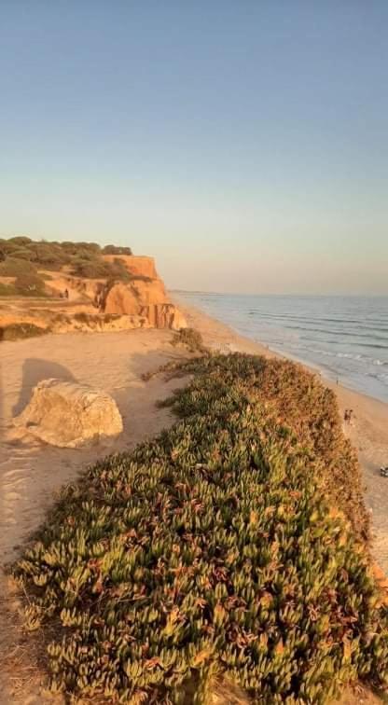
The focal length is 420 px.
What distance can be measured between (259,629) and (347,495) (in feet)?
12.7

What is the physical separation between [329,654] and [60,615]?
2.04 metres

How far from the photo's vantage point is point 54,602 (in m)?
3.29

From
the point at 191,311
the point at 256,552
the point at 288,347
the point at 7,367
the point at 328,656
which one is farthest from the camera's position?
the point at 191,311

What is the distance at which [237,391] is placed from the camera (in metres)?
8.39

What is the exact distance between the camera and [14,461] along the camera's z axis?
22.6ft

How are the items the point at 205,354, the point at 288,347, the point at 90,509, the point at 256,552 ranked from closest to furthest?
the point at 256,552 < the point at 90,509 < the point at 205,354 < the point at 288,347

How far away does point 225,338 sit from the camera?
99.9ft

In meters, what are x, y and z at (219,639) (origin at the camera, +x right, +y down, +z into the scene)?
(0.18, 2.01, 2.92)

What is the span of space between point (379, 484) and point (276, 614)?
29.2 feet

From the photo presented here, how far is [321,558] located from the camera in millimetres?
3742

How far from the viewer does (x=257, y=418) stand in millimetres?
6688

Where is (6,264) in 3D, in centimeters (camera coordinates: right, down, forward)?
(-1139, -534, 2528)

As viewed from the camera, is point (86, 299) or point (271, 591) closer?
point (271, 591)

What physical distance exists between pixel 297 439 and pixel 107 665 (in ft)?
14.1

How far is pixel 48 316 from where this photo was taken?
19156 mm

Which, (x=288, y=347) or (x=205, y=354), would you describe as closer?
(x=205, y=354)

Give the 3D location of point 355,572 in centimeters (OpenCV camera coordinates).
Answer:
(149, 202, 384)

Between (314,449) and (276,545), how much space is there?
4.00 m

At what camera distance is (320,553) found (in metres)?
3.83

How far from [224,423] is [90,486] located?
2.29m

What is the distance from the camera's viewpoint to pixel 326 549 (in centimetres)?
389

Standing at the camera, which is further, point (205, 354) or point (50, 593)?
point (205, 354)
